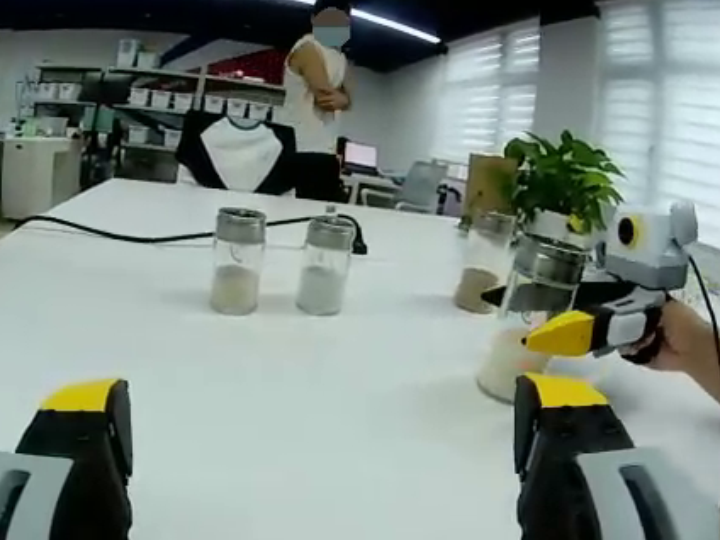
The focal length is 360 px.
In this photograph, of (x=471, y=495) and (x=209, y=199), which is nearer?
(x=471, y=495)

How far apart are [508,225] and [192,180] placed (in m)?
1.018

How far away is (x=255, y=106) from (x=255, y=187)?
374.7cm

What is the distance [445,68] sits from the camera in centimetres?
374.6

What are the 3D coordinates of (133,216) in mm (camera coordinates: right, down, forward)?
(-389, -83, 523)

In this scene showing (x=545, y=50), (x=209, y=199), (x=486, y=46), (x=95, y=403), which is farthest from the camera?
(x=486, y=46)

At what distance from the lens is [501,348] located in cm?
24.5

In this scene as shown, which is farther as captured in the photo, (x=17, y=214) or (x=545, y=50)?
(x=545, y=50)

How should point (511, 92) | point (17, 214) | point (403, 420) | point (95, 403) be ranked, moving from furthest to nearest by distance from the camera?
point (511, 92), point (17, 214), point (403, 420), point (95, 403)

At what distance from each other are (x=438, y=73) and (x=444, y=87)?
25.0cm

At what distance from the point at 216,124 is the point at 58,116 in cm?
444.6

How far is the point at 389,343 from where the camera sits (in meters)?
0.313

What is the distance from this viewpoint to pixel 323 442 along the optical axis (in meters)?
0.182

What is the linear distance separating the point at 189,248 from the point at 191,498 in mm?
377

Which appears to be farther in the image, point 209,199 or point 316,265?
point 209,199

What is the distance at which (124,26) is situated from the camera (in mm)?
3208

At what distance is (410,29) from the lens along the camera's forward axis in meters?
3.240

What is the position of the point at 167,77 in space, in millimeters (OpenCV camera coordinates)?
(-2565, -2541, 3783)

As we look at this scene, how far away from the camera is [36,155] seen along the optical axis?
189.7cm

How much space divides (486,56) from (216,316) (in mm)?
3905

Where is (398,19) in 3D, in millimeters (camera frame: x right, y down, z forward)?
(510, -2837, 3373)

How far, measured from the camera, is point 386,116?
4.942 meters

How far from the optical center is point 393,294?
17.18 inches
